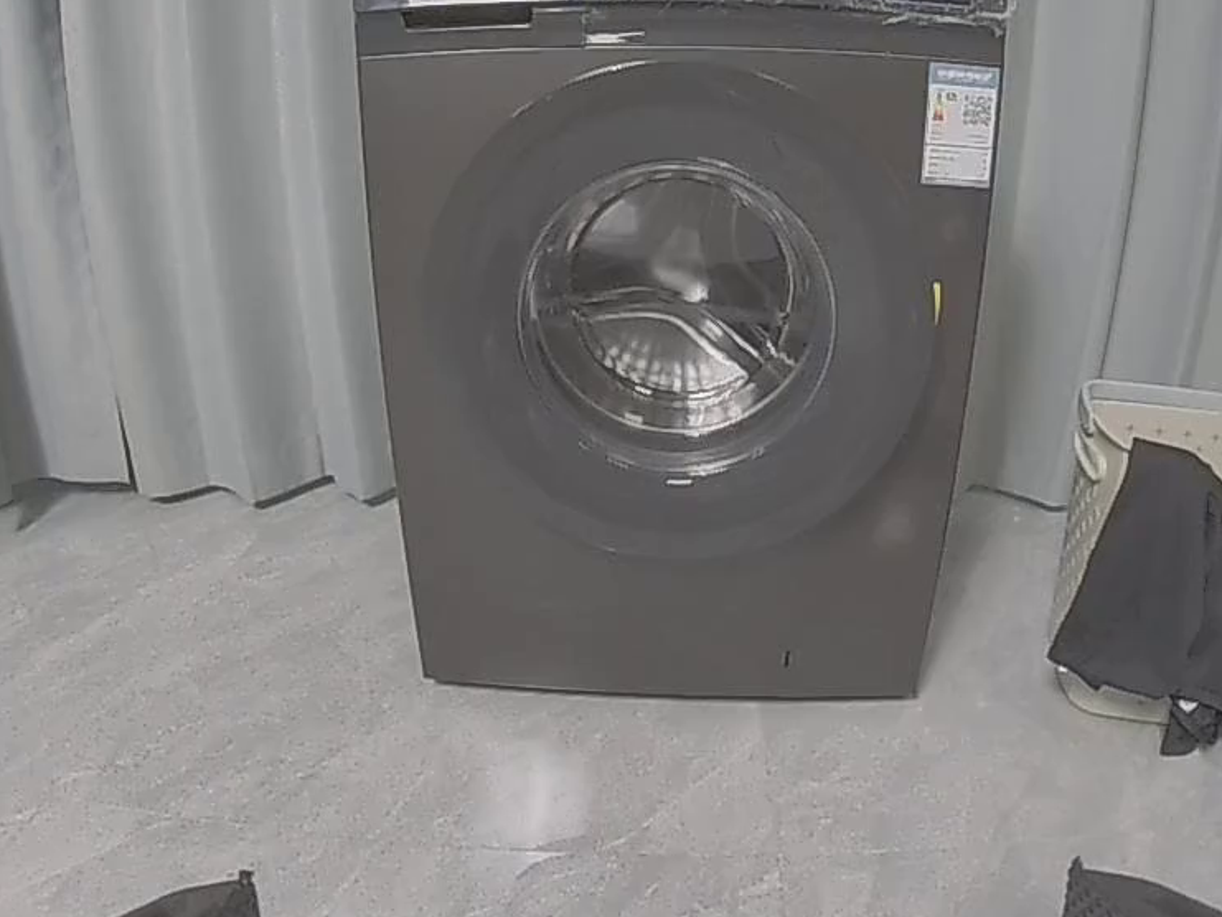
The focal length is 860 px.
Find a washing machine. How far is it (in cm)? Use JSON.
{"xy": [683, 157], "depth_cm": 71.9}
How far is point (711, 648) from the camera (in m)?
0.94
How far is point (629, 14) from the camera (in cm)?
68.5
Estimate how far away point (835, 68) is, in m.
0.70
